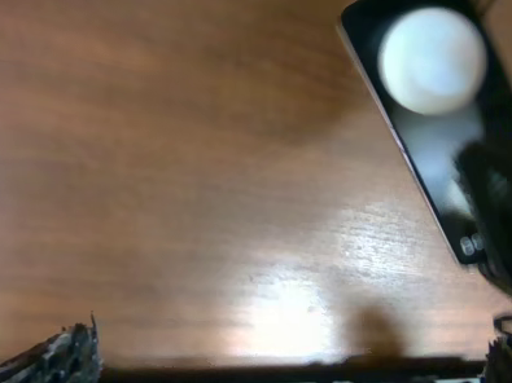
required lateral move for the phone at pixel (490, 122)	Right
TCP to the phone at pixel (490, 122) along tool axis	16 centimetres
